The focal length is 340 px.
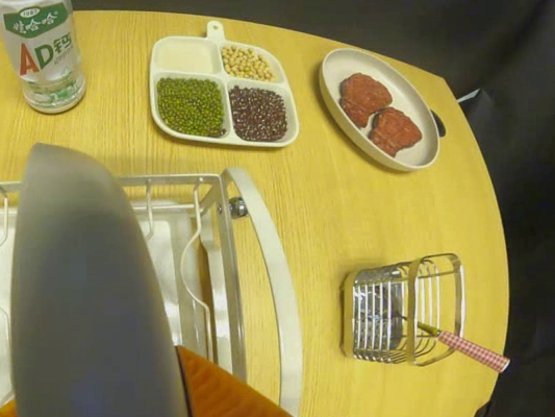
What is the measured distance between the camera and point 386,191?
414 millimetres

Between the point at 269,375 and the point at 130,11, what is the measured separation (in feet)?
1.688

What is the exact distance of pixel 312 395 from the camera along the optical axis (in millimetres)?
291

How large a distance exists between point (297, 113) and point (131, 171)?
0.212m

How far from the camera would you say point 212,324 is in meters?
0.265

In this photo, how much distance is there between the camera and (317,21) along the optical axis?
501 millimetres

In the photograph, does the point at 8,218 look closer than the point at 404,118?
Yes

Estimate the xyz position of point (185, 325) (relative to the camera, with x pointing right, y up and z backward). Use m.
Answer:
(-0.068, -0.108, -0.251)

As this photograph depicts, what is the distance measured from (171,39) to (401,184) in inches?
13.59

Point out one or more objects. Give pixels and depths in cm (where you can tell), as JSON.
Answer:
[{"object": "red checked handle", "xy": [465, 345]}, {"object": "small wire basket", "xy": [403, 311]}, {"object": "wooden table", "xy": [345, 217], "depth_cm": 37.0}, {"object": "pale grey plate", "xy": [95, 342]}, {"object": "drink bottle", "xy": [39, 29], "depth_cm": 16.3}]

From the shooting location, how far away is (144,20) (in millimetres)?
360

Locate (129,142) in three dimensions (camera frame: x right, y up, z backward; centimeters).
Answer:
(-13.4, 7.3, -29.1)

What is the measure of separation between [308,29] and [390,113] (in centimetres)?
22.0

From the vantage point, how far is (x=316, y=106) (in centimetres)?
41.3

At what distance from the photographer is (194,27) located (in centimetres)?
38.5

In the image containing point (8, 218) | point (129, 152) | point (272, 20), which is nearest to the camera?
point (8, 218)

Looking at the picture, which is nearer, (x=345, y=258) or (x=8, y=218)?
(x=8, y=218)

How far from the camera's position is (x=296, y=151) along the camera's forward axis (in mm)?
372
